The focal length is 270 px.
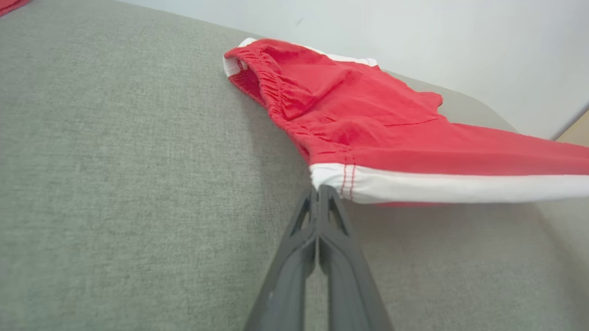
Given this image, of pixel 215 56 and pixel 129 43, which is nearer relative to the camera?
pixel 129 43

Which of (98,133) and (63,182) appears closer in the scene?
(63,182)

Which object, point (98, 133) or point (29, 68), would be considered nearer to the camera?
point (98, 133)

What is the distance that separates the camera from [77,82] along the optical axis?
0.645 feet

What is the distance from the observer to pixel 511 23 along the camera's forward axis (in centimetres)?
67.3

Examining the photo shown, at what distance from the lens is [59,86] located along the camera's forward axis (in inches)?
7.44

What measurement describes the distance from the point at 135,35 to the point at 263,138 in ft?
0.561

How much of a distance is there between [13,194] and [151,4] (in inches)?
19.33

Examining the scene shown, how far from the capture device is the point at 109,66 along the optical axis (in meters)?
0.221

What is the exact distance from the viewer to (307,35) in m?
0.600

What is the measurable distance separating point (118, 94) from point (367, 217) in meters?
0.195

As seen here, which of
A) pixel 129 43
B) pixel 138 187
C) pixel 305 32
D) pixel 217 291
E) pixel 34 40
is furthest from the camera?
pixel 305 32

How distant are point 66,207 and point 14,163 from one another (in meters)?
0.038

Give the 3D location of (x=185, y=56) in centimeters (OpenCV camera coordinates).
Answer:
(-10.1, -10.2, 27.1)

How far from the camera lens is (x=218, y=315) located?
0.125 m

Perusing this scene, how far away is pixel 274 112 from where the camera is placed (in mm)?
203

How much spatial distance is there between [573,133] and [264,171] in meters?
1.459

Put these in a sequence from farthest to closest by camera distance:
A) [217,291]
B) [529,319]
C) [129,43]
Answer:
[129,43] > [529,319] > [217,291]

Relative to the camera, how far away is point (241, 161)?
0.627 ft

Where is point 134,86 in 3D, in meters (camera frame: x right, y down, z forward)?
(-0.116, -0.057, 0.211)

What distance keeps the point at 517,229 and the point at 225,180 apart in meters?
0.286

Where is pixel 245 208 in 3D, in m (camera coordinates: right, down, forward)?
(-0.029, 0.026, 0.167)

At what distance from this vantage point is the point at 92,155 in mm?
159
